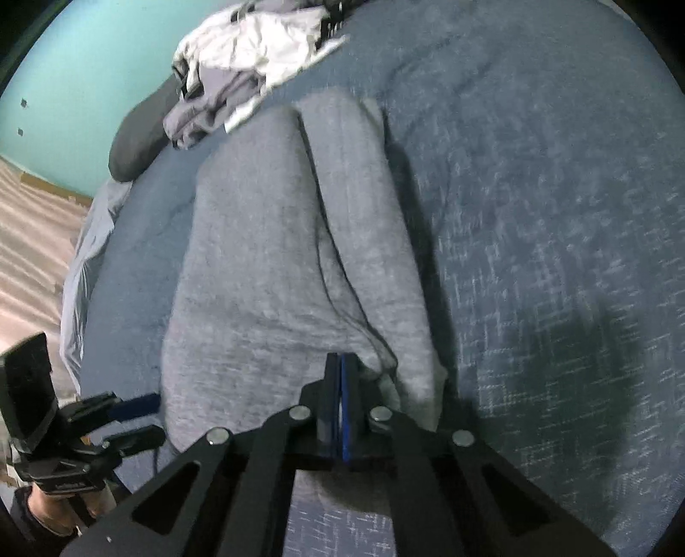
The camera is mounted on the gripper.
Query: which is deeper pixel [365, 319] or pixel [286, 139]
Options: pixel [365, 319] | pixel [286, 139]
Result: pixel [286, 139]
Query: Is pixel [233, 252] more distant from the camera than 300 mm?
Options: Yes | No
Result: No
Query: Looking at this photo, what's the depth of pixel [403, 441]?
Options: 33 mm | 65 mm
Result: 65 mm
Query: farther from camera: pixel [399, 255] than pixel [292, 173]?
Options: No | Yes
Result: No
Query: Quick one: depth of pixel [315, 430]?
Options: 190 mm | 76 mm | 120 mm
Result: 76 mm
